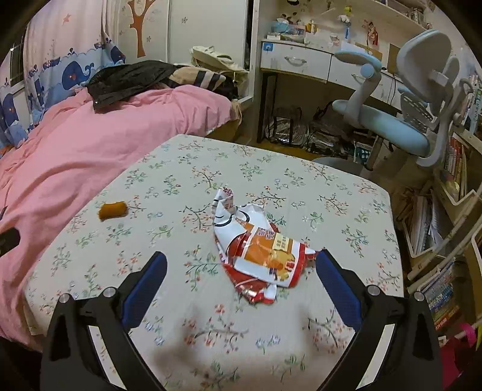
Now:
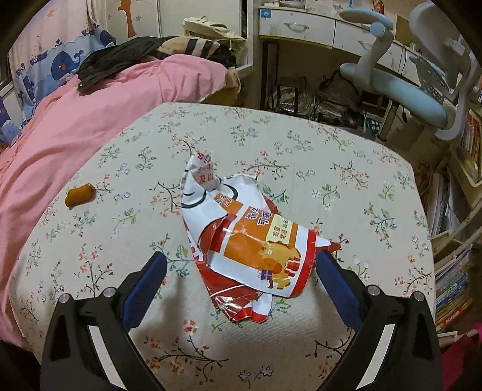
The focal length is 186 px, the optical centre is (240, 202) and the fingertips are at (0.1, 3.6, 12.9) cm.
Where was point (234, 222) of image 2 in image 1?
[250, 237]
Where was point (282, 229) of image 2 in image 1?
[282, 242]
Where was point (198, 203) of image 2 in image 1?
[226, 223]
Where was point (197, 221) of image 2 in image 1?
[226, 235]
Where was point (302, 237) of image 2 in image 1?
[296, 247]
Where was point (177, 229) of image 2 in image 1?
[206, 241]
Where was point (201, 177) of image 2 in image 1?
[226, 205]
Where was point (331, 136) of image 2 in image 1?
[320, 173]
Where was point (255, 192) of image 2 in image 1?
[262, 217]
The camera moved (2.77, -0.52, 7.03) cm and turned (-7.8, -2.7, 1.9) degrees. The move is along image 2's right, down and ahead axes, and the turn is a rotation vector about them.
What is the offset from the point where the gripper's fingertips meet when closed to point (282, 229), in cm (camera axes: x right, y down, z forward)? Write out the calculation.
Match in image 1: (282, 242)
Lens distortion: too large to triangulate
Depth ≈ 13.9 cm
Right of the camera = (x − centre x) × depth / focal length = (282 − 240) × 13.9 / 186 = 3.1 cm
Down from the camera = (y − centre y) × depth / focal length = (229 − 202) × 13.9 / 186 = 2.0 cm
From the fingertips = (right, down, depth) − fingertips = (3.1, 2.0, 13.9) − (0.1, 3.6, 12.9) = (3.0, -1.6, 1.0) cm
If I closed now, would that point be between the fingertips? maybe
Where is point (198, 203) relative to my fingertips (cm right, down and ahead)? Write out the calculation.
Match in image 1: (226, 223)
Lens distortion: small
Corrected for the turn = (226, 223) rotated by (7.8, 2.7, -1.9) degrees = (235, 198)
Disparity in x = 235 − 198 = 37 px
Pixels from centre = 235 − 240 = -5 px
Depth = (focal length × move right − pixels from centre × move ahead) / disparity = (186 × 2.77 − (-5) × 7.03) / 37 = (515.22 − (-35.15)) / 37 = 550.37 / 37 = 14.9 cm
Right of the camera = (x − centre x) × depth / focal length = (198 − 240) × 14.9 / 186 = -3.4 cm
Down from the camera = (y − centre y) × depth / focal length = (203 − 202) × 14.9 / 186 = 0.1 cm
From the fingertips = (right, down, depth) − fingertips = (-3.4, 0.1, 14.9) − (0.1, 3.6, 12.9) = (-3.5, -3.5, 2.0) cm
If I closed now, would that point be between the fingertips? no
